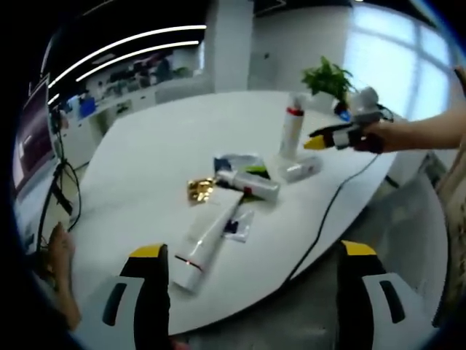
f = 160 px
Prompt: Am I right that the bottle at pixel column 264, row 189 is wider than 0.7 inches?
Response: Yep.

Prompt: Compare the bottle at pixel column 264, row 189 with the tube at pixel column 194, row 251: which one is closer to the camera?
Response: The tube.

